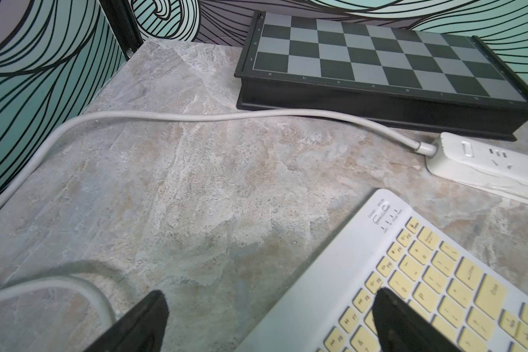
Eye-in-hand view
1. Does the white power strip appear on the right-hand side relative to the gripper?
Yes
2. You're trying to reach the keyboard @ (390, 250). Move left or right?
Right
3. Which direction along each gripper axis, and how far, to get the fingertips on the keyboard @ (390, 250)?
10.3 cm to the right, 4.3 cm down and 7.2 cm forward
